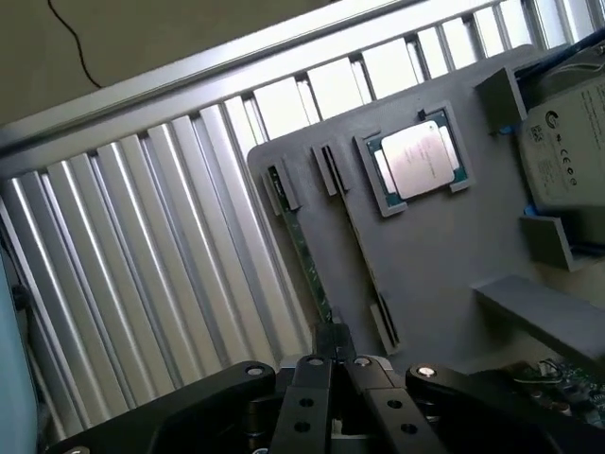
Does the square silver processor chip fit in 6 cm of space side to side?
Yep.
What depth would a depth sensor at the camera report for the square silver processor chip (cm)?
Roughly 23.8 cm.
